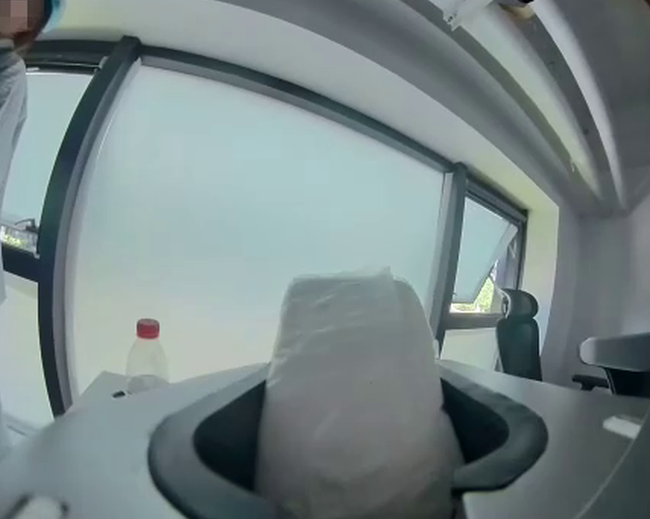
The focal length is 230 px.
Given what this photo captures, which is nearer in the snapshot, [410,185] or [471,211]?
[410,185]

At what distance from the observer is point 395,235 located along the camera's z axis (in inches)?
42.84

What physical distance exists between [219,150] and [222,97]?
231mm

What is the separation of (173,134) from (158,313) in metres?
0.651

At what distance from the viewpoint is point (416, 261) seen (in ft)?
3.764

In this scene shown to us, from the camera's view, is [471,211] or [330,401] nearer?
[330,401]

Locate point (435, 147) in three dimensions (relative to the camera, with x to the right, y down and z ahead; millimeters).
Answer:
(558, -583, 1029)

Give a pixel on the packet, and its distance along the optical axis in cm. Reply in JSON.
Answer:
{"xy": [354, 398], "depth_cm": 7.2}

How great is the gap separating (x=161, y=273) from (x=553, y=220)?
232.1cm

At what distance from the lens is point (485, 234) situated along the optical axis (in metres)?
1.504

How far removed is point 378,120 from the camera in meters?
0.934

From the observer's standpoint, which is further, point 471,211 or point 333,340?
point 471,211

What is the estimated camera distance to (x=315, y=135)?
920 millimetres

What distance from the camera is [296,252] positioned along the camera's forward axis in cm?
91.8

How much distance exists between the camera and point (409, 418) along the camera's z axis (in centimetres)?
6.5

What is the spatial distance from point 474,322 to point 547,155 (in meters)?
1.218

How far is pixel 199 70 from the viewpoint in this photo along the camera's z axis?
689mm

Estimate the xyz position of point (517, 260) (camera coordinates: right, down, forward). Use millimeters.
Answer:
(1508, 13, 1450)
